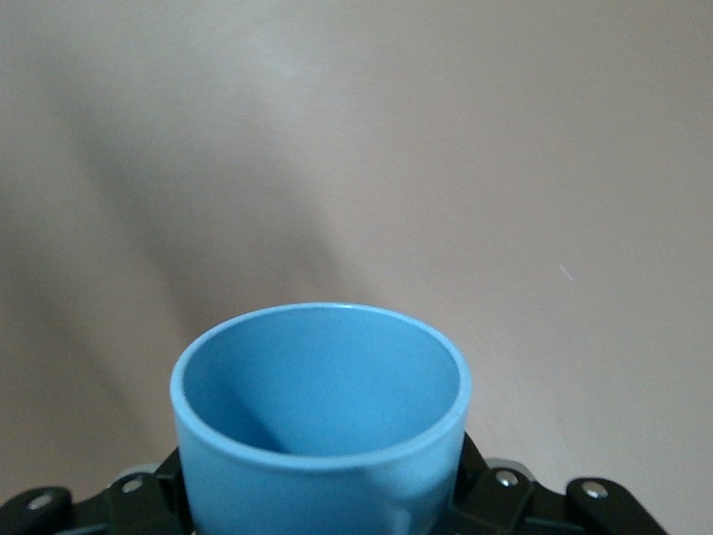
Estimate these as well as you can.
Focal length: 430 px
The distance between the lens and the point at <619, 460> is 10.0 inches.
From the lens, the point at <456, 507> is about 3.8 inches away.
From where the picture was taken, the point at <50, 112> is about 11.0 inches away.
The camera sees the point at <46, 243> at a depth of 11.1 inches.
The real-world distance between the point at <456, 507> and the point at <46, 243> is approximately 11.9 inches.
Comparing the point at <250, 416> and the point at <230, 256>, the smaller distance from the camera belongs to the point at <250, 416>.
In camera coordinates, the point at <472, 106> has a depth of 10.8 inches.
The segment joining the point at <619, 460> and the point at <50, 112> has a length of 16.5 inches.
